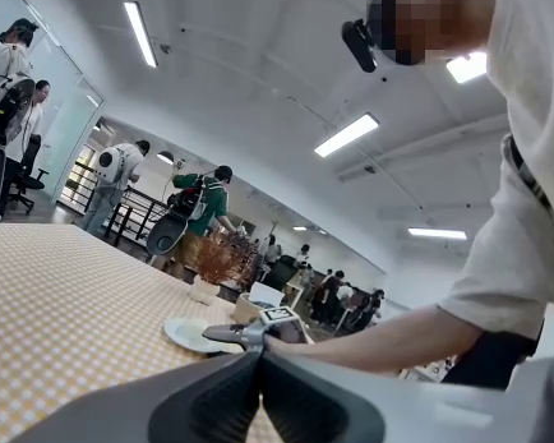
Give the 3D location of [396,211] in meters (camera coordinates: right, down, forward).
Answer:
(2.781, -0.307, 4.246)

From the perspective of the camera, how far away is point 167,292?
54.2cm

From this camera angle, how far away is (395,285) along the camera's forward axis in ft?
14.925

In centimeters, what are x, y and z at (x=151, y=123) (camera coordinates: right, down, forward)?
(-234.0, -200.1, 316.0)

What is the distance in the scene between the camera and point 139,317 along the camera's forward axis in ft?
1.092

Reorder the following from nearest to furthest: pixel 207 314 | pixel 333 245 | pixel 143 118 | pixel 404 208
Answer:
pixel 207 314, pixel 143 118, pixel 404 208, pixel 333 245

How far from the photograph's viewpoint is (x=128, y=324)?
11.22 inches

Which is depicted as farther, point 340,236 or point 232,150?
point 340,236

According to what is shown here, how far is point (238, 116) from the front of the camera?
12.084 ft

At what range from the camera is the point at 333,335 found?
3.931 metres

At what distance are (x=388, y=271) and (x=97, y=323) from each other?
19.390 ft

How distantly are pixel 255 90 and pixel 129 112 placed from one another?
2470 millimetres

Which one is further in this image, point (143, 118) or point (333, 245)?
point (333, 245)

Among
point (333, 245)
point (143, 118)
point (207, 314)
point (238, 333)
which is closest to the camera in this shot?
point (238, 333)

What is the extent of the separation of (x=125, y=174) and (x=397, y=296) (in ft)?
19.657

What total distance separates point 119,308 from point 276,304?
0.558 metres

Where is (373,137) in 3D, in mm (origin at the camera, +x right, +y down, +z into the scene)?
(1605, -1435, 3057)

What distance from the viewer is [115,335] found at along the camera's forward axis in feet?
0.774

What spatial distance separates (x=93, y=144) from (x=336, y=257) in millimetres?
7061

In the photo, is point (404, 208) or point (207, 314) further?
point (404, 208)

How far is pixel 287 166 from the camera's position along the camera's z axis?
158.15 inches

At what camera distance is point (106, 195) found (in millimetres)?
1906

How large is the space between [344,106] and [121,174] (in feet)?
10.677
